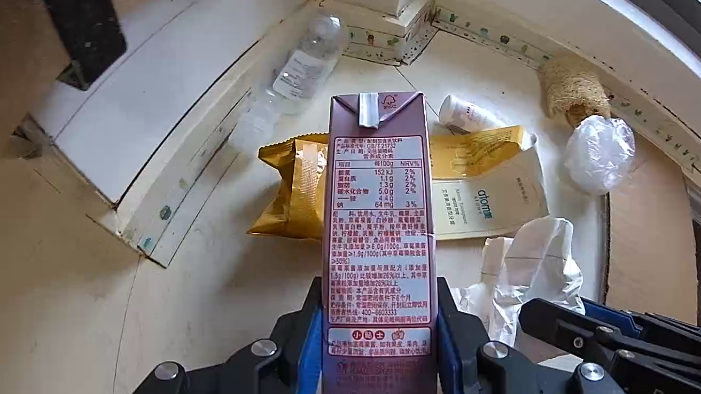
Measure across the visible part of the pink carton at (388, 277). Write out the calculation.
Actual span ~ 3.5 cm
Edges: (323, 277), (435, 277)
Apparent span = 435 - 323 = 112 px
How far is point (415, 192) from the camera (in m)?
0.11
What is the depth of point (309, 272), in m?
0.20
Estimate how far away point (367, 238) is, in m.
0.10
